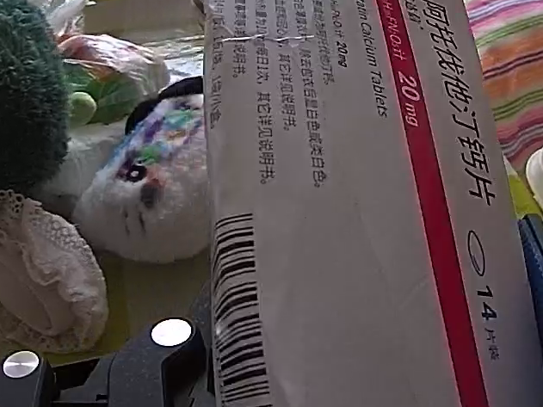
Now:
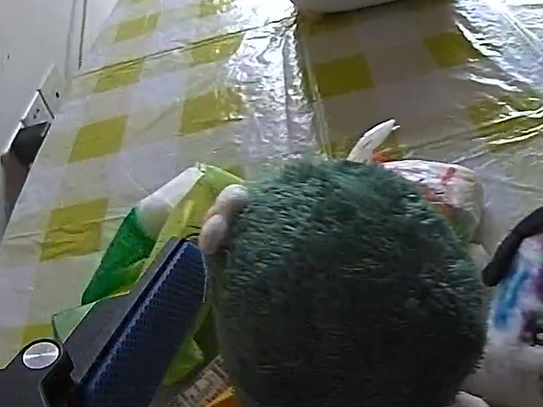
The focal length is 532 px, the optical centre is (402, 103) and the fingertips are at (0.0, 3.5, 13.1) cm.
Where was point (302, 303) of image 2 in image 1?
out of view
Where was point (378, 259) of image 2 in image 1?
out of view
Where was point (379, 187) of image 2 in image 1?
out of view
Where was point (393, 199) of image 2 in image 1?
[6, 5]
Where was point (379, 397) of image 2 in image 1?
out of view
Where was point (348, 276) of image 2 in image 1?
out of view
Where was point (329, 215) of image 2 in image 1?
out of view
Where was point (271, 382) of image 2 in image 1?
out of view
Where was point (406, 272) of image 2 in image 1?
out of view
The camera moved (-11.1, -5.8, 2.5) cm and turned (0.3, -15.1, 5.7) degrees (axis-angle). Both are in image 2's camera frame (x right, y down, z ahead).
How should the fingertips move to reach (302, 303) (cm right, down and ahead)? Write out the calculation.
In image 1: out of view, so can't triangulate
Depth by eye ≈ 15.5 cm
Right of the camera ≈ -3.1 cm
Down from the camera ≈ 6.2 cm
Offset = (right, down, depth) − fingertips = (-3.1, 6.2, 15.5) − (0.0, 3.5, 13.1) = (-3.1, 2.7, 2.4) cm
Between the fingers? no
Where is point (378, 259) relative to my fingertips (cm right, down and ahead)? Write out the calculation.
In image 1: out of view, so can't triangulate
Depth by eye ≈ 16.1 cm
Right of the camera ≈ -0.8 cm
Down from the camera ≈ 4.9 cm
Offset = (right, down, depth) − fingertips = (-0.8, 4.9, 16.1) − (0.0, 3.5, 13.1) = (-0.8, 1.4, 3.0) cm
Between the fingers? no
